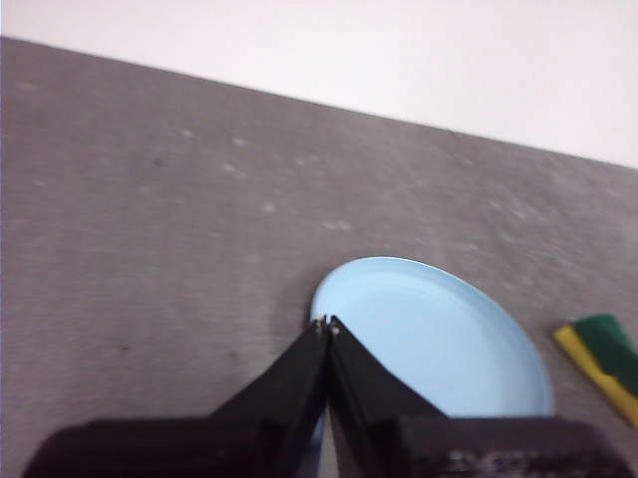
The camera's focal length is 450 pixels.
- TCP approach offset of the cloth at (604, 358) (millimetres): 243
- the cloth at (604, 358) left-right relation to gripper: right
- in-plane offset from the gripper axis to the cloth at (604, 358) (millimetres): 259 to the right / 181 down
